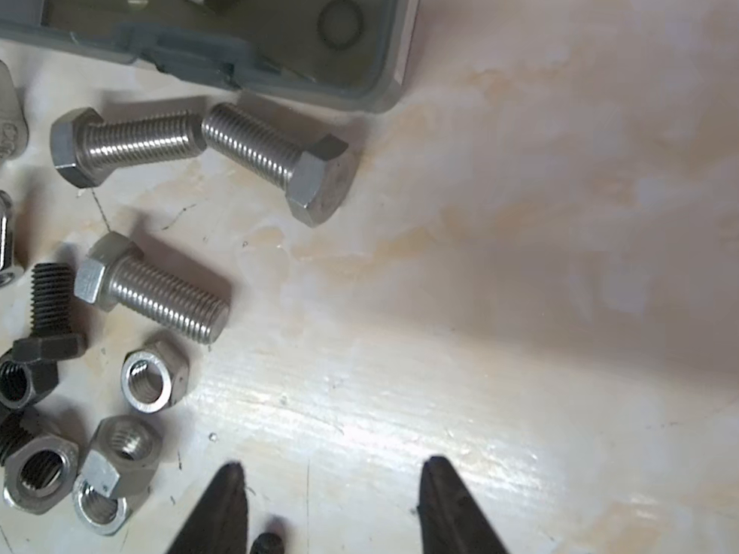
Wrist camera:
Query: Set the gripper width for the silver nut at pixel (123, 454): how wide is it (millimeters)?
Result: 24 mm
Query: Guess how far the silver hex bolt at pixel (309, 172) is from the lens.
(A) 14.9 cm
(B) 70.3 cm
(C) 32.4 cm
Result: A
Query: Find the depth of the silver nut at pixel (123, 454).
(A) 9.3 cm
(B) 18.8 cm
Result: B
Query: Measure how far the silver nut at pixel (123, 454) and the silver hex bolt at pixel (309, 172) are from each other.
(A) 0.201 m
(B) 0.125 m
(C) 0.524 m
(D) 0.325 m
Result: B
